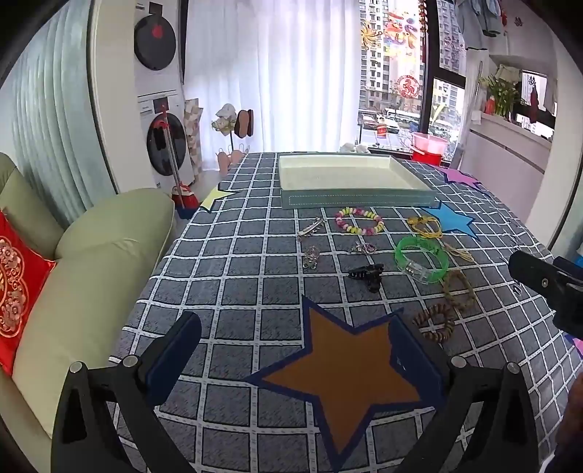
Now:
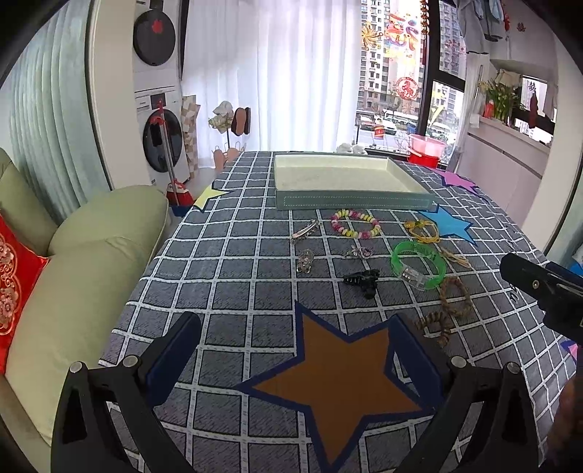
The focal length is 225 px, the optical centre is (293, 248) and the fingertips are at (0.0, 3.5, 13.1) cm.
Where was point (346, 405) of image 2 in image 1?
[353, 394]
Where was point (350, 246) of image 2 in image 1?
[354, 242]
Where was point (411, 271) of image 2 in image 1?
[414, 266]
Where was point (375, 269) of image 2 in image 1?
[379, 263]
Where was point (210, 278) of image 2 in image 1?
[219, 275]
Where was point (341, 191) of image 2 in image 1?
[345, 190]
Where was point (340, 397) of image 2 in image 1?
[347, 387]
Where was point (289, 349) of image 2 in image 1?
[296, 342]
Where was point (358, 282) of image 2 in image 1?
[363, 276]
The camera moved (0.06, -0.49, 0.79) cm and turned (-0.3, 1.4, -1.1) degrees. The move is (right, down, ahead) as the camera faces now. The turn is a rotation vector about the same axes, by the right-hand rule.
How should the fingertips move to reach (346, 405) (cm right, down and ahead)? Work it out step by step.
Match in image 1: (353, 394)
Lens distortion: too large to triangulate
Depth by eye ≈ 13.8 cm
Right of the camera ≈ 4.0 cm
Down from the camera ≈ 11.9 cm
From the fingertips = (right, down, depth) − fingertips = (4.0, 11.9, 13.8) − (0.0, 3.5, 13.1) = (4.0, 8.4, 0.7) cm
Between the fingers? no
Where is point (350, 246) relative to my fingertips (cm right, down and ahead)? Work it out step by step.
Match in image 1: (354, 242)
Lens distortion: small
Without the rotation = (354, 242) rotated by (0.3, -1.4, 1.1) degrees = (348, 242)
Shift in y = 242 − 246 = -4 px, too small to triangulate
Depth by eye ≈ 28.2 cm
Right of the camera ≈ 7.3 cm
Down from the camera ≈ -0.2 cm
From the fingertips = (right, down, depth) − fingertips = (7.3, -0.2, 28.2) − (0.0, 3.5, 13.1) = (7.3, -3.7, 15.1) cm
Between the fingers? no
